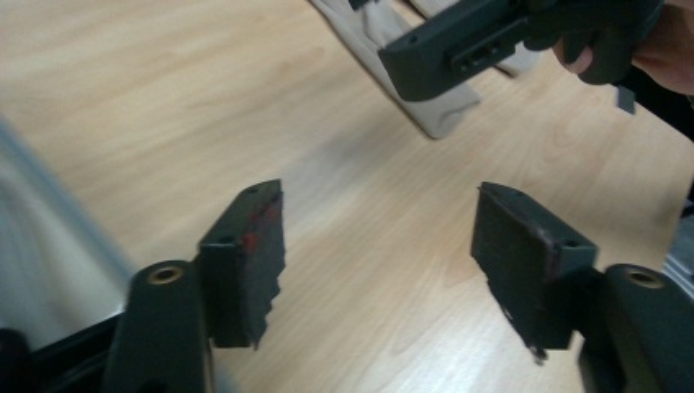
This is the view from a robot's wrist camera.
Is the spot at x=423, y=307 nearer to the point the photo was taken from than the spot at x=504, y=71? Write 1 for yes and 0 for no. 1
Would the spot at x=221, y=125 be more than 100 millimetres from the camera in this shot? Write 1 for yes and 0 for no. 1
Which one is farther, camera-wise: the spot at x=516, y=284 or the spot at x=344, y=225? The spot at x=344, y=225.
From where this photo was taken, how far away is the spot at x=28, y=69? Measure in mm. 255 millimetres.
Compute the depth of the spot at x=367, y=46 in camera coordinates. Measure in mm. 354 millimetres.
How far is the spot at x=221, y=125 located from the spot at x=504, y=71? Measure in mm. 304 millimetres.
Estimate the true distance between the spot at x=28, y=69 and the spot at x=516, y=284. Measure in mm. 340 millimetres.
